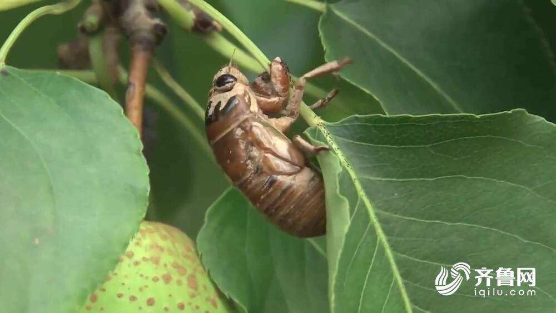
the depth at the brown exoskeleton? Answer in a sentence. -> It's about 175 mm away.
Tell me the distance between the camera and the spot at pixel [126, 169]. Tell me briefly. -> Approximately 152 mm.
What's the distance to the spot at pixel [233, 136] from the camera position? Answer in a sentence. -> The spot at pixel [233, 136] sits about 176 mm away.
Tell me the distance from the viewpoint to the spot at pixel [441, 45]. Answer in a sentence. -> The camera is 177 mm from the spot at pixel [441, 45].
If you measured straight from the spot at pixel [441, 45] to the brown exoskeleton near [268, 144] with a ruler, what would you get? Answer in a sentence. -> They're about 35 mm apart.
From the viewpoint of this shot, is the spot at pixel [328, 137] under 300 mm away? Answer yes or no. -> yes
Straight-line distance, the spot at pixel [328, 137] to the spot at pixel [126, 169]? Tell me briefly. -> Roughly 33 mm in a straight line.
